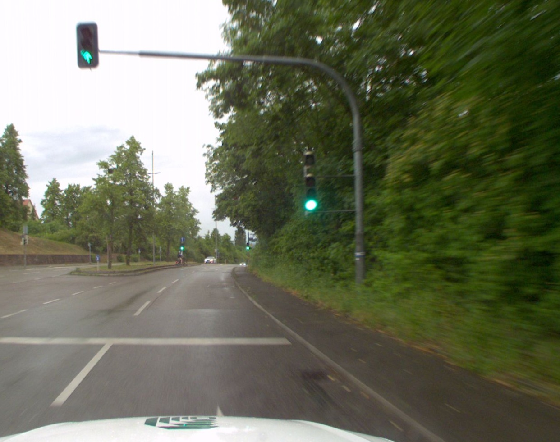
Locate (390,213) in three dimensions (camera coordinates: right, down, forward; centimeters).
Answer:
(197, -12, 917)

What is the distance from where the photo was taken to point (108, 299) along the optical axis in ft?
44.2

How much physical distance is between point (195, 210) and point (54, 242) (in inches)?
847

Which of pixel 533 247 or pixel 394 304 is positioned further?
pixel 394 304

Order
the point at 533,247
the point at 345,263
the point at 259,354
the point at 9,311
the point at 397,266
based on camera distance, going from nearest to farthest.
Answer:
the point at 533,247, the point at 259,354, the point at 397,266, the point at 9,311, the point at 345,263

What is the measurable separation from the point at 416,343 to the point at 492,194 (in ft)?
7.56

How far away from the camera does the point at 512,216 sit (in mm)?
6215

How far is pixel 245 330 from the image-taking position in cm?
855

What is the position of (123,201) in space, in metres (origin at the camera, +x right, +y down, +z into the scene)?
(-11.90, -1.53, 31.52)

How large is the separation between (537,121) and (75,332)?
762 cm

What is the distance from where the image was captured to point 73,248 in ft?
200

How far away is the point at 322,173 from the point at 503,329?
695 centimetres

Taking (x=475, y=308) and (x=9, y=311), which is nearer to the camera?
(x=475, y=308)

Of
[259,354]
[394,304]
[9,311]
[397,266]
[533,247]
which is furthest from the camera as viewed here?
[9,311]

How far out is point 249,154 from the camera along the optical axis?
14306mm

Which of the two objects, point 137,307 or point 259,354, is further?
point 137,307

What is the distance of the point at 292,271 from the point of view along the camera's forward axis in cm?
1843

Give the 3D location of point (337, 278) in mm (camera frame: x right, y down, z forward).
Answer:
(1540, 1726, 13713)

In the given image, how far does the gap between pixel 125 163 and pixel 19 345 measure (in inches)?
1273

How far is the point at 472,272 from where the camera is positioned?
7316 mm

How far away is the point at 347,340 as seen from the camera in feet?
23.5

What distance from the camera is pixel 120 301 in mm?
13215

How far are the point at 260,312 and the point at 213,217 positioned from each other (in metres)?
21.7
